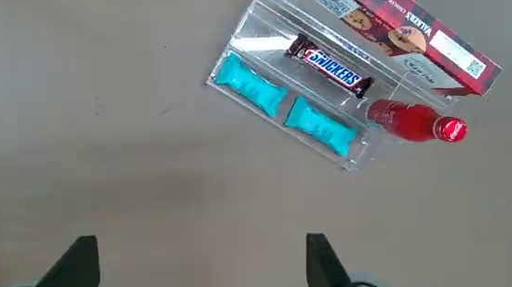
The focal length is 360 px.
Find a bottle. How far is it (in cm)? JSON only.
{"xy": [417, 122], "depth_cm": 44.2}
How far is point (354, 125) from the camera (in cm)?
63.6
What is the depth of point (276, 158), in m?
0.660
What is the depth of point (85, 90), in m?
0.642
